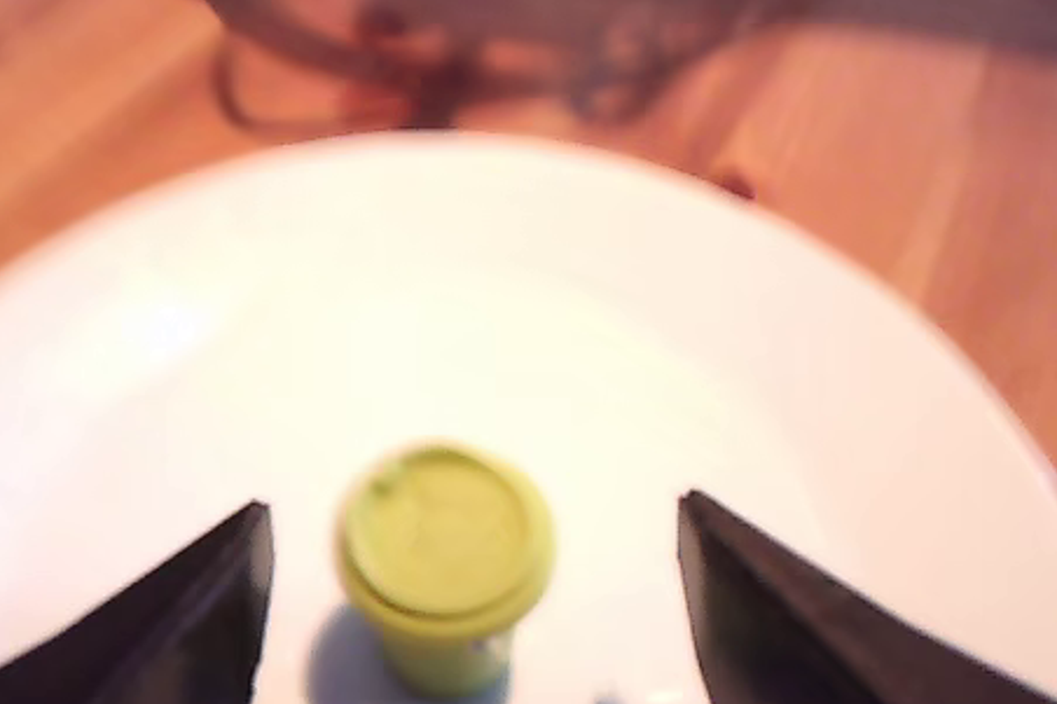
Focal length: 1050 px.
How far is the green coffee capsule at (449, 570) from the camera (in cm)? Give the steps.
Real size ≈ 2.8 cm
Opposite edges: (340, 512), (528, 612)
Apparent size = √((528 − 340)² + (612 − 512)²) = 213 px
Depth = focal length × real size / apparent size = 1050 × 2.8 / 213 = 13.8 cm
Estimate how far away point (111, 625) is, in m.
0.098
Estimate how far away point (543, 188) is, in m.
0.224
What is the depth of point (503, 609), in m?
0.134
